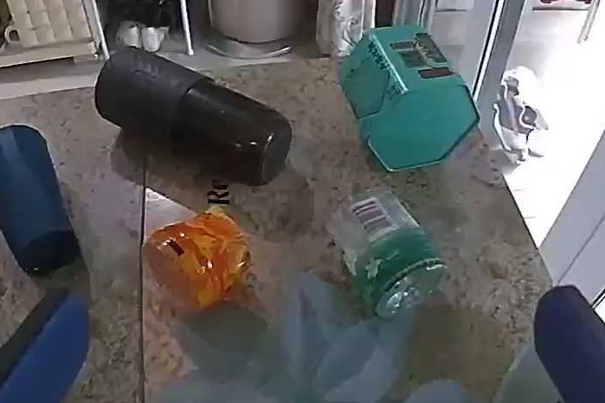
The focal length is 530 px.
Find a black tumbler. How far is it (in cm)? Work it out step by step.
Pixel: (152, 97)
Edges: (176, 152), (210, 80)
Apparent span = sqrt((210 - 176)^2 + (152 - 80)^2) = 80 px
Actual span: about 6.7 cm
Depth = focal length * actual span / apparent span = 530 * 6.7 / 80 = 44.4 cm
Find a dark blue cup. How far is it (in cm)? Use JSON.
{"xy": [13, 167], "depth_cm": 38.0}
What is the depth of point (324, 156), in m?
0.485
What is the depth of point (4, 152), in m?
0.385
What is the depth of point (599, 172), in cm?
75.2
